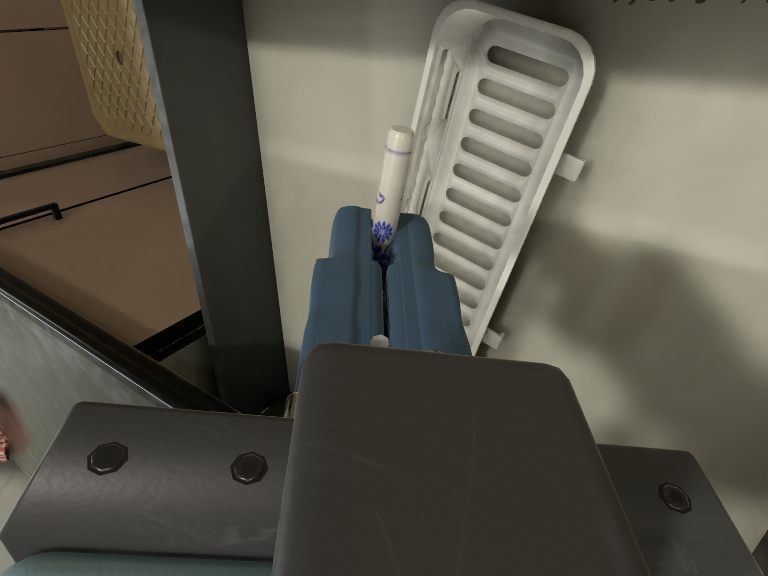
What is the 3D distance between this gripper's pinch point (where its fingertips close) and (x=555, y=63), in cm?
22.8

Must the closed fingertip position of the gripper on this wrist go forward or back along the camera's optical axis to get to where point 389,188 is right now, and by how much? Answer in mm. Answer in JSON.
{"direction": "back", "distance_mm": 28}

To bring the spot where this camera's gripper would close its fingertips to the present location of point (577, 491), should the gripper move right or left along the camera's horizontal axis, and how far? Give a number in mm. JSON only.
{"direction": "right", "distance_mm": 20}

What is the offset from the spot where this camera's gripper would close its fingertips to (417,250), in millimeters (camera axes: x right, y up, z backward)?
(11, -3, 24)

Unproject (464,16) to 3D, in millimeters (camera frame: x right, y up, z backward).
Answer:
(49, 165, -304)

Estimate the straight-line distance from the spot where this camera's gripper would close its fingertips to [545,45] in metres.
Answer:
0.230

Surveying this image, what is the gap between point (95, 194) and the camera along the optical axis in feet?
3.023

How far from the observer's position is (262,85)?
1.535 feet

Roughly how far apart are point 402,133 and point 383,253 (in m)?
0.035

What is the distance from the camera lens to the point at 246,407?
635mm

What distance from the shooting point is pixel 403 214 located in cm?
14.9

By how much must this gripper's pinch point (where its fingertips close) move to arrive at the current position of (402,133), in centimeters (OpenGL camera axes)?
(0.7, 2.5, 3.6)

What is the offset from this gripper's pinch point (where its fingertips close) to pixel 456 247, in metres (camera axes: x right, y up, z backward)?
(0.063, 0.021, -0.263)

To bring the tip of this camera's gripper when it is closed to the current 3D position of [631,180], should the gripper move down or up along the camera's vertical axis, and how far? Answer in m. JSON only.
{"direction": "up", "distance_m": 0.056}

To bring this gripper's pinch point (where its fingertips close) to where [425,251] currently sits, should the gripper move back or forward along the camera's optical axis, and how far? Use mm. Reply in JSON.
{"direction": "back", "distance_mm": 24}

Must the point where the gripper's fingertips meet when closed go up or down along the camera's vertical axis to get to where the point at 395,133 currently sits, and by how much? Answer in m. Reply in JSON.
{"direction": "up", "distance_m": 0.025}

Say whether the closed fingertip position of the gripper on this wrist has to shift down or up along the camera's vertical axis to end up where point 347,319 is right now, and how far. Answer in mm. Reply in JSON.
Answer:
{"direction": "down", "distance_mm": 19}

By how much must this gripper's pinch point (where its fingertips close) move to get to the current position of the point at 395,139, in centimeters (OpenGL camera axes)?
(0.5, 2.4, 3.5)
